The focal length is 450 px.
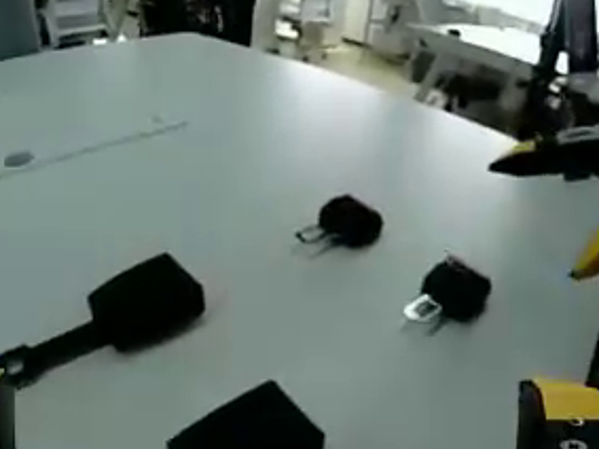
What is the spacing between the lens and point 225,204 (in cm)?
45.7

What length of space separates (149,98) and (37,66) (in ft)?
1.186

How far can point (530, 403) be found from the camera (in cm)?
9.8

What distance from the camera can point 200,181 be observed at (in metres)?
0.489

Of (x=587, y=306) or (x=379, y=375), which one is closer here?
(x=379, y=375)

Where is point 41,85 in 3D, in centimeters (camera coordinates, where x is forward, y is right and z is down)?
(71.0, -48.5, -25.0)

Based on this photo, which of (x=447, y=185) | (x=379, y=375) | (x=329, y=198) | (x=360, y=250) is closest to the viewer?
(x=379, y=375)

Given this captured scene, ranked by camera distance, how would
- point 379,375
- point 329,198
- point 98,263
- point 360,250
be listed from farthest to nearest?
point 329,198 → point 360,250 → point 98,263 → point 379,375

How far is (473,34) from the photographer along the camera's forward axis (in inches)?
88.21

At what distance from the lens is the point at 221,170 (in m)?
0.517

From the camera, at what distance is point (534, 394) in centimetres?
9.9

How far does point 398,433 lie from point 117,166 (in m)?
0.414

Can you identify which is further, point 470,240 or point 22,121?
point 22,121

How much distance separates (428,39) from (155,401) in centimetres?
233.4

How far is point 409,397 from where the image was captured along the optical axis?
28.5 cm

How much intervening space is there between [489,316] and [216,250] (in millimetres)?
246

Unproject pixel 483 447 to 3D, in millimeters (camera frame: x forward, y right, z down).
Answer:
(251, 121, 149)

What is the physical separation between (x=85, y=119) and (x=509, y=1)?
4.553 m

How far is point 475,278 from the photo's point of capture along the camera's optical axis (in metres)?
0.360

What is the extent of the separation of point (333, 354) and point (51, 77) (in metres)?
0.773

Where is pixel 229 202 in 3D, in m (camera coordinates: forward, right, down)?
(0.461, -0.072, -0.023)

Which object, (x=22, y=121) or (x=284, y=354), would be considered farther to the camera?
(x=22, y=121)

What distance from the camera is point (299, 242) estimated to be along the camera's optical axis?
1.369 ft
